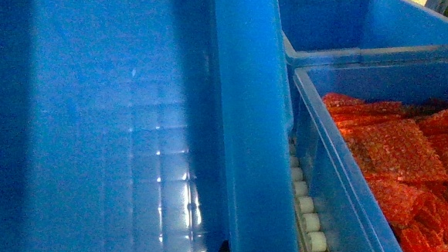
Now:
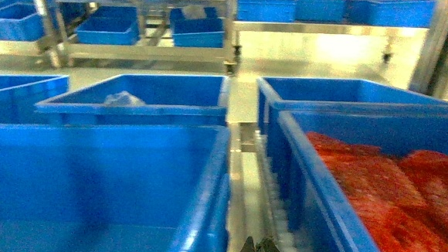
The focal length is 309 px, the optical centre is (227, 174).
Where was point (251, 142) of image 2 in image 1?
hidden
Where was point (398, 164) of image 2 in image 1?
[421, 125]
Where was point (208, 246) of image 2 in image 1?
out of view
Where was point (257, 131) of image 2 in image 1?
hidden
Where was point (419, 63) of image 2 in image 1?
out of view
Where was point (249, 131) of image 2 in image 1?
hidden
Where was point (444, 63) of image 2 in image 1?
out of view
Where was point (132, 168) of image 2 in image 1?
hidden
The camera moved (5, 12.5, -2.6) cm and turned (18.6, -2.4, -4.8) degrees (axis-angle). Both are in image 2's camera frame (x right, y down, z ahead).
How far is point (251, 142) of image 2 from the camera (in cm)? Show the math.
In image 1: hidden, so can't triangulate
Estimated depth ≈ 107.2 cm
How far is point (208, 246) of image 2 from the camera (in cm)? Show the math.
In image 1: out of view, so can't triangulate
Estimated depth ≈ 23.0 cm
